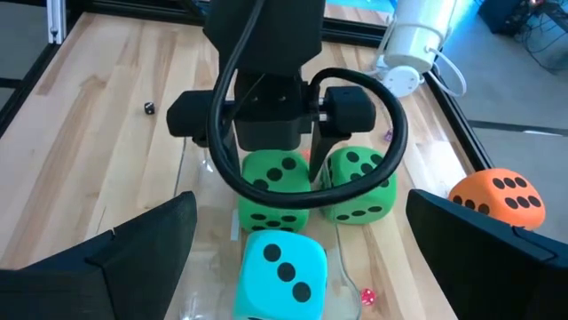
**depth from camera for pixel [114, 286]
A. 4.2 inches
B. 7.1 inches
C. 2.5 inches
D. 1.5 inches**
C.

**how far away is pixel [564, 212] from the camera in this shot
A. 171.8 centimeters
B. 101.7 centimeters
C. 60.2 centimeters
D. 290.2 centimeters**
A.

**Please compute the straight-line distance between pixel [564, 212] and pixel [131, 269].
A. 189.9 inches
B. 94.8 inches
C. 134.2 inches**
B.

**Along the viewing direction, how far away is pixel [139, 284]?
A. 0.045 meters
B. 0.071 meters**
B.

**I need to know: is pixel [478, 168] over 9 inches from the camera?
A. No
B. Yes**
B.

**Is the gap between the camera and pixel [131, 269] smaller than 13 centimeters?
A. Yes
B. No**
A.

